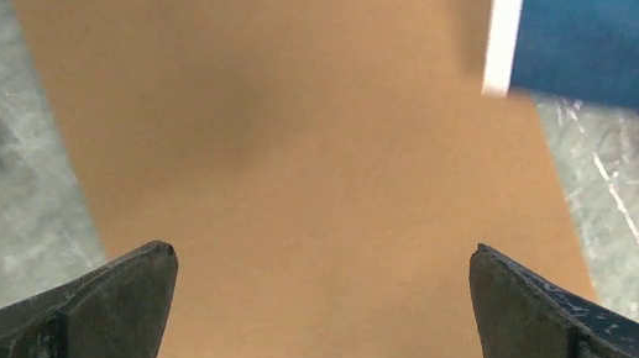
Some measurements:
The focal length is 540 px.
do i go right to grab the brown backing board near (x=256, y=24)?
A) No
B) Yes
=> A) No
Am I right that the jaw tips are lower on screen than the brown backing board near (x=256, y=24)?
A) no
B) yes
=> B) yes
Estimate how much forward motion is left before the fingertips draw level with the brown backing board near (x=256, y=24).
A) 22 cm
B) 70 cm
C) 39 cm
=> A) 22 cm
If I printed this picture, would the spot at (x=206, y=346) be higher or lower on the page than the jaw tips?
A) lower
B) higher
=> A) lower
